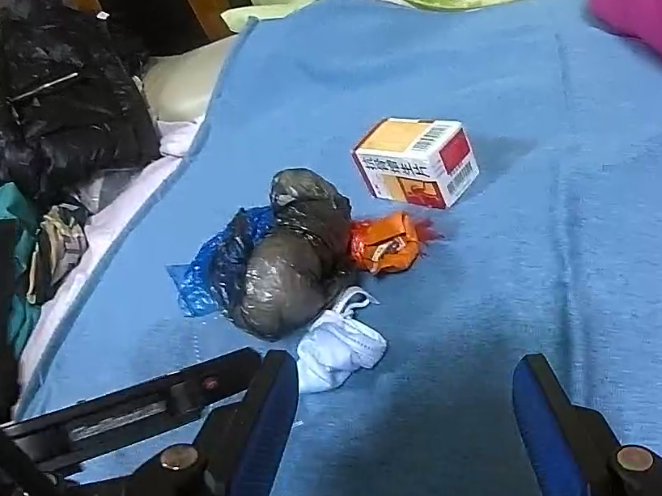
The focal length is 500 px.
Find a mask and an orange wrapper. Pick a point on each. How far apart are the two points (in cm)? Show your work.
Mask: pixel (341, 346), depth ≈ 27.1 cm
Orange wrapper: pixel (388, 246), depth ≈ 32.6 cm
Gap in the image plane ≈ 6.0 cm
Depth gap = 32.6 − 27.1 = 5.5 cm
Straight-line distance = √(gap in the image plane² + depth gap²) = √(6.0² + 5.5²) = 8.1 cm
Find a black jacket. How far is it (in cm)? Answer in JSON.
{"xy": [53, 97], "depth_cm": 70.3}
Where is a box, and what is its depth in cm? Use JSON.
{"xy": [415, 161], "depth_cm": 34.4}
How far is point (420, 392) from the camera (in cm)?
25.5
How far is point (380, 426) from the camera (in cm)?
24.9
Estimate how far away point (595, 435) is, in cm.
8.4
